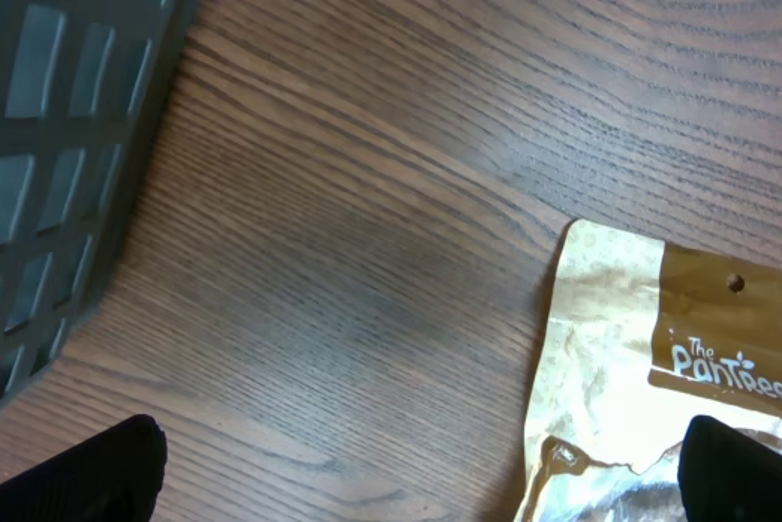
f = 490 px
Question: In order to align with the tan pouch at 689,368, should the arm translate left or right?
Answer: Right.

Question: how far do I still have to push forward to be even with the tan pouch at 689,368
In mm, please.
Answer: 92 mm.

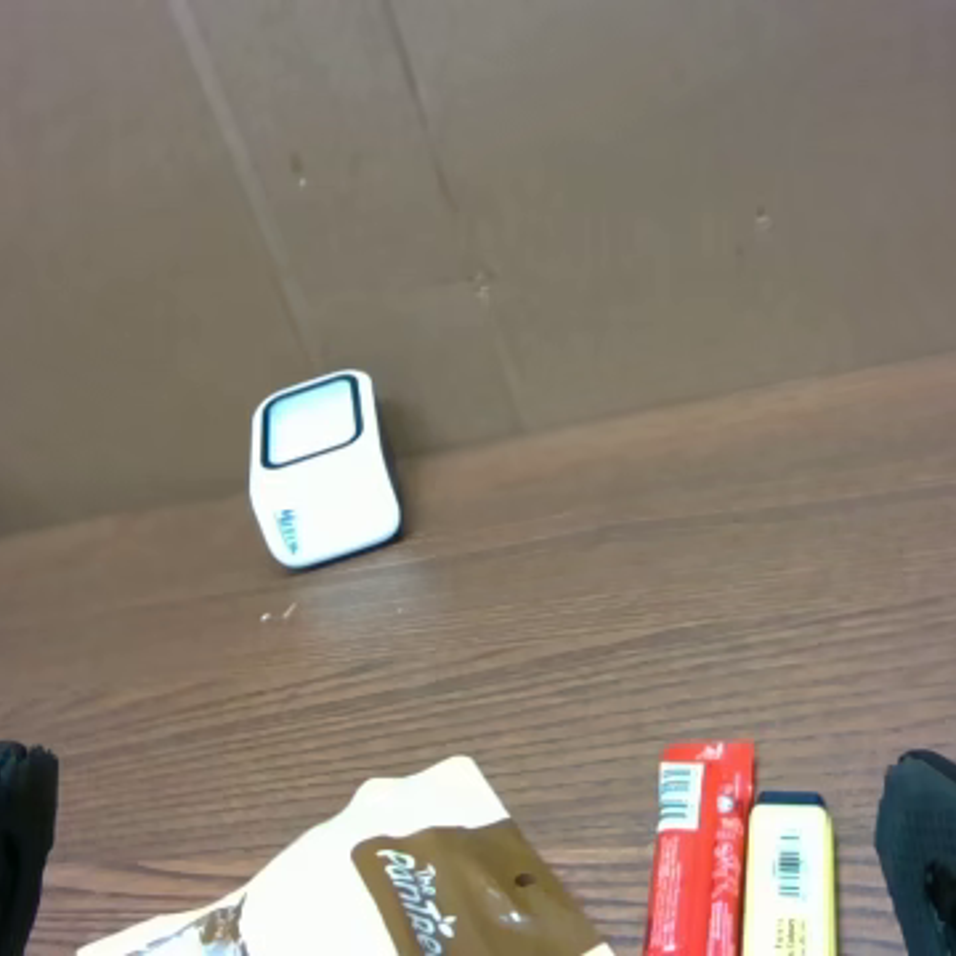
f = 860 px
Question: In order to align with the yellow stick pack at 787,877, should the arm translate left or right?
Answer: Right.

Question: how far do I still have to push forward to be even with the yellow stick pack at 787,877
In mm, please.
Answer: 112 mm.

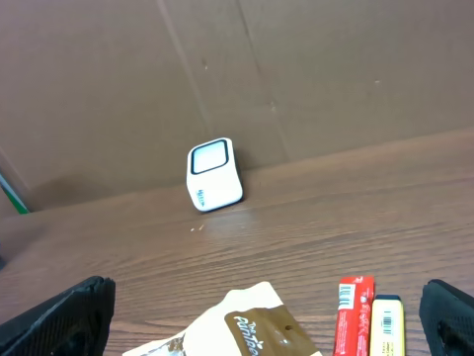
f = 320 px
Question: In order to align with the snack bag at 253,331, should the arm translate left or right?
Answer: Left.

Question: how far do I still have to push forward to be even with the snack bag at 253,331
In mm, please.
Answer: 129 mm.

